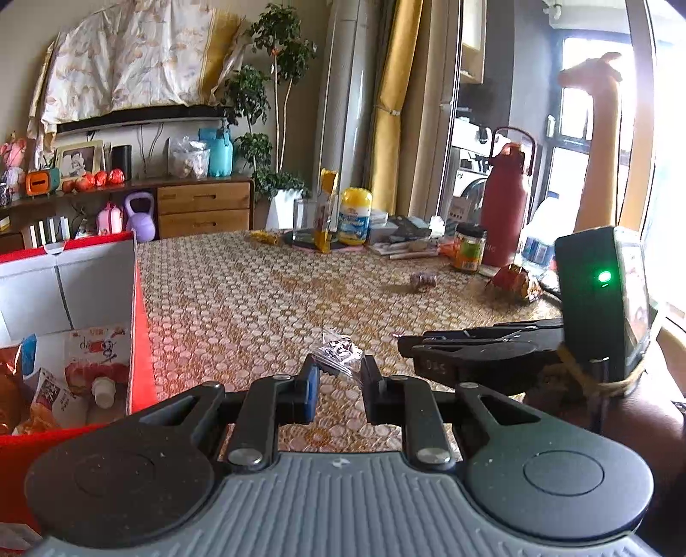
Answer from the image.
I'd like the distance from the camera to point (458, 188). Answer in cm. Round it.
173 centimetres
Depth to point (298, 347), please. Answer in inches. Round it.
13 inches
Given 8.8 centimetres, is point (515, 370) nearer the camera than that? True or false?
False
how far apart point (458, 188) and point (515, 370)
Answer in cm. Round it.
179 centimetres
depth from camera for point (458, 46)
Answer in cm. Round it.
126 centimetres
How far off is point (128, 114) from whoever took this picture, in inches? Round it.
50 inches
